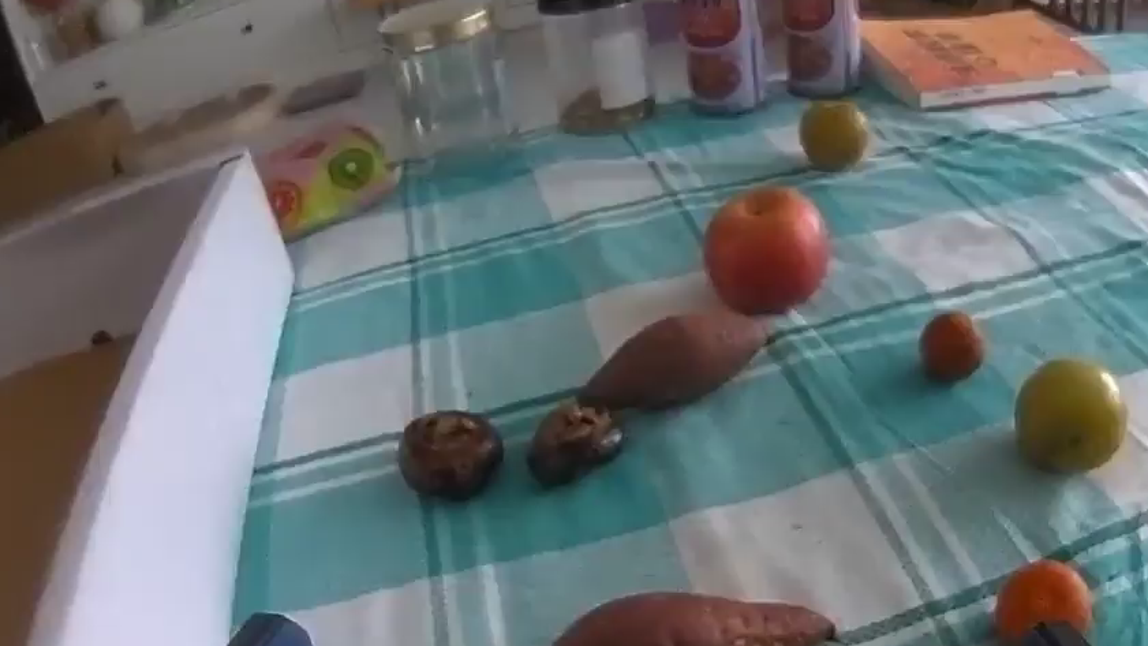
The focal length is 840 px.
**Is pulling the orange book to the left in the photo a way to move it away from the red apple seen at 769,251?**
no

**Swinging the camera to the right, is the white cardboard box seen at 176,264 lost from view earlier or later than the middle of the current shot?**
earlier

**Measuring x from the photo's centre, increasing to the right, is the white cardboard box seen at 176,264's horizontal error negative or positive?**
negative

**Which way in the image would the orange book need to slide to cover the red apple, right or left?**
left

